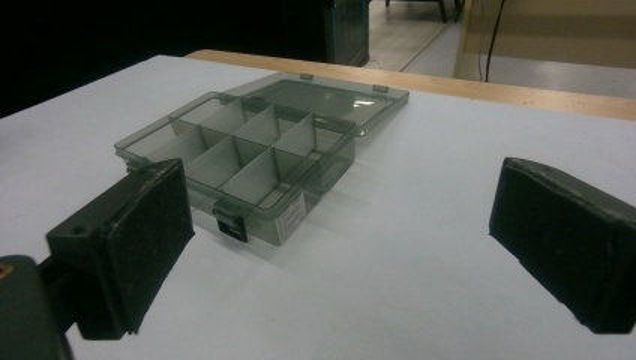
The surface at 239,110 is 3.0 cm above the table.
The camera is 18.9 cm above the table.
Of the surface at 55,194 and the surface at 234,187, the surface at 234,187 is higher.
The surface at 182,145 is 3.1 cm above the table.
